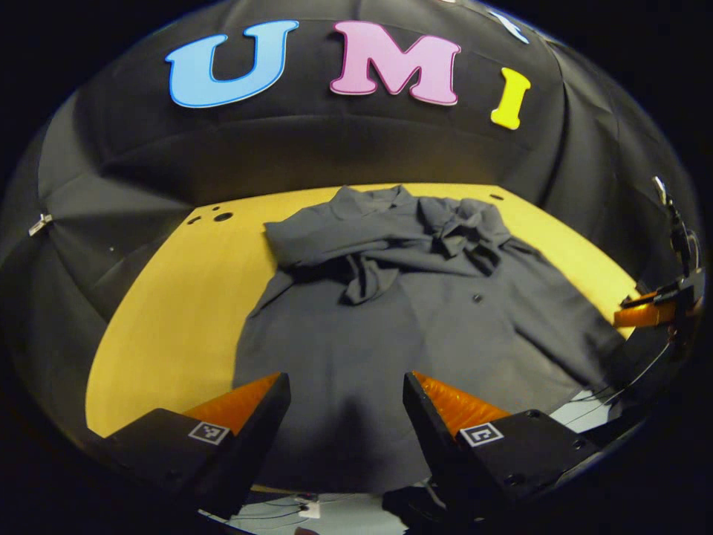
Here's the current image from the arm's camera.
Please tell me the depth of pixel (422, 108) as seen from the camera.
487 millimetres.
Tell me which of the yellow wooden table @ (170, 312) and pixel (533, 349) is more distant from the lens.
Probably the yellow wooden table @ (170, 312).
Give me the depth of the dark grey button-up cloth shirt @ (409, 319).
Somewhere near 269 millimetres.
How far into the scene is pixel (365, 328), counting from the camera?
Looks like 260 millimetres.
